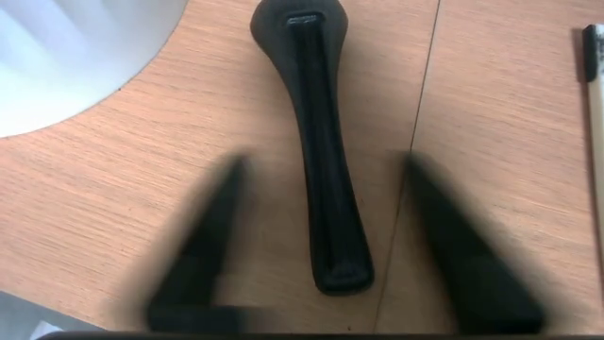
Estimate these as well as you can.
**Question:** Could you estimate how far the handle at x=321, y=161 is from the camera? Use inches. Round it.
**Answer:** 5 in

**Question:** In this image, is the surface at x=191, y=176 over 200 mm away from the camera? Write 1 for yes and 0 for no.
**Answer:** 0

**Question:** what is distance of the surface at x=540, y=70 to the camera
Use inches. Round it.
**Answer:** 6 in

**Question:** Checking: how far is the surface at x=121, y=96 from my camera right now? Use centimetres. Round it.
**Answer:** 14 cm

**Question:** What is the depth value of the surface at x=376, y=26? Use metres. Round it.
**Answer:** 0.15 m

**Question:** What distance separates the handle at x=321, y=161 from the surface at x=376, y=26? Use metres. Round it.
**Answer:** 0.08 m

